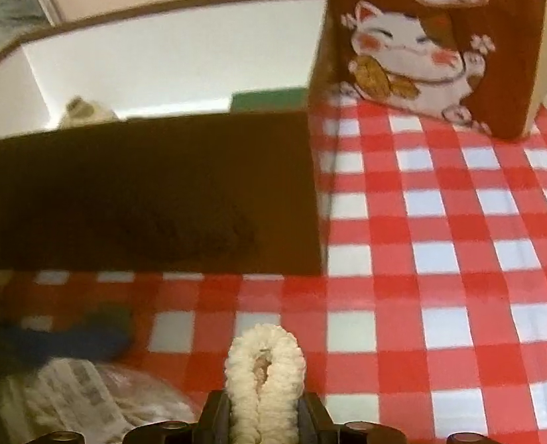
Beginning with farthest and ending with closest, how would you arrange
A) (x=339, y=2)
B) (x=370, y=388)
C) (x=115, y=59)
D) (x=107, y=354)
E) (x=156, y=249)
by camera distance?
(x=115, y=59) > (x=339, y=2) > (x=156, y=249) > (x=107, y=354) > (x=370, y=388)

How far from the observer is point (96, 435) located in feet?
0.72

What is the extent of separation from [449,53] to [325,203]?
183mm

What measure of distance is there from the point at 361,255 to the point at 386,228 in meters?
0.03

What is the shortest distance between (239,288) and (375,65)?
253mm

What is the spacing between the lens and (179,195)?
279 mm

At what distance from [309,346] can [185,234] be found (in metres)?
0.10

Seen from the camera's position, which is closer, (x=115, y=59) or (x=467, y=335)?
(x=467, y=335)

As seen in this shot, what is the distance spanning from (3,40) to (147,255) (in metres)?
0.47

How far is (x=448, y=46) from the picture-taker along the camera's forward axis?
37.7 centimetres

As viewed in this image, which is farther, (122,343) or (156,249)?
(156,249)

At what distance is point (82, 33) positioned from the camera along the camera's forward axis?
0.47m

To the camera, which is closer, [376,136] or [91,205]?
[91,205]

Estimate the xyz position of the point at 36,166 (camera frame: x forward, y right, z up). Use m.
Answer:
(0.277, -0.143, 0.037)

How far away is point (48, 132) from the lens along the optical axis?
25.9cm

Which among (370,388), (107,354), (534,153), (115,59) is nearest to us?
(370,388)

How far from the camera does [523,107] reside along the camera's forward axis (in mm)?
363

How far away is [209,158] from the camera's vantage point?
25.9 cm

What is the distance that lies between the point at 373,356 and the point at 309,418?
6.34 inches

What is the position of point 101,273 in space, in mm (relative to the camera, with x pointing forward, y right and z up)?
(339, -123, -35)

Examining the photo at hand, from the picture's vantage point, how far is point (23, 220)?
0.31 metres

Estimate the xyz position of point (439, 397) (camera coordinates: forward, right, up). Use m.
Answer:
(0.236, 0.087, -0.089)

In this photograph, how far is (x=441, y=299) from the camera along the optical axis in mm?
284
